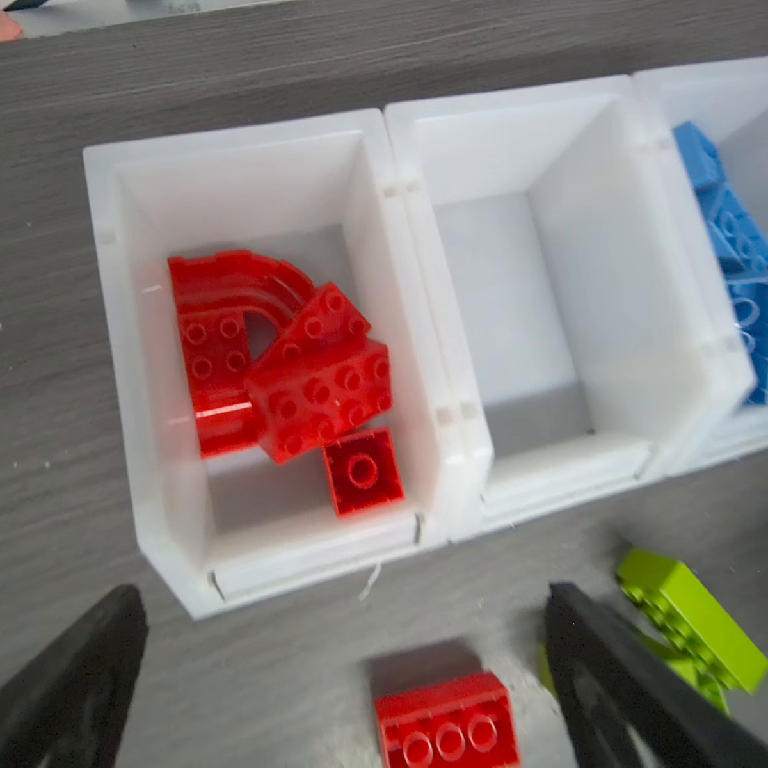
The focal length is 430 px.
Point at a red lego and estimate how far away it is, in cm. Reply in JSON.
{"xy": [450, 721], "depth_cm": 20.6}
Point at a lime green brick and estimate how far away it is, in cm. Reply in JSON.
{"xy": [664, 587], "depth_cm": 21.5}
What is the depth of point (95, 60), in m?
0.254
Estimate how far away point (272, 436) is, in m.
0.183
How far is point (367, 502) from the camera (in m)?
0.193
